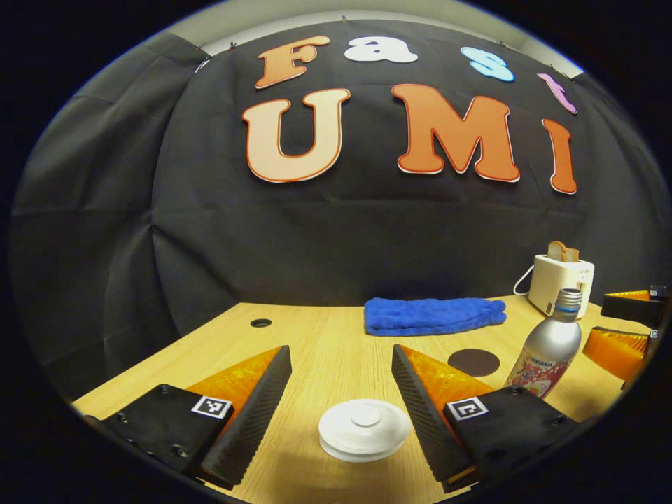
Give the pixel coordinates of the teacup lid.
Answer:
[365,428]

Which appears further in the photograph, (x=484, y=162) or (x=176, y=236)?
(x=176, y=236)

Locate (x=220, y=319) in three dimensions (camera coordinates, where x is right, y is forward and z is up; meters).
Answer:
(-0.319, 0.534, -0.209)

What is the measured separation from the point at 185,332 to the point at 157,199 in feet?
1.748

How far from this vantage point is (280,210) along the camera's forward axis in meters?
0.572

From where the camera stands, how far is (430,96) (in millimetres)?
423

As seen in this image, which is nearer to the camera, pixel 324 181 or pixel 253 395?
pixel 253 395

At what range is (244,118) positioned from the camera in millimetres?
518

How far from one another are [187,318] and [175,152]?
0.633m

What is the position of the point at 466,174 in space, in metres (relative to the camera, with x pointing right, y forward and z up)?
(0.339, 0.481, 0.232)

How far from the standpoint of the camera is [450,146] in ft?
1.502

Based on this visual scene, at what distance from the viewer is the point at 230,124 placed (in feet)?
1.715

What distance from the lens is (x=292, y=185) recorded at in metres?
0.554

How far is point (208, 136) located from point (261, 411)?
0.759m

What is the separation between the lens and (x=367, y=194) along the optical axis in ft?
1.778

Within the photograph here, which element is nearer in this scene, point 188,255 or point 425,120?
point 425,120

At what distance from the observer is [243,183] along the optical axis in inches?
22.04

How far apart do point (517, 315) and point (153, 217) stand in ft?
3.675
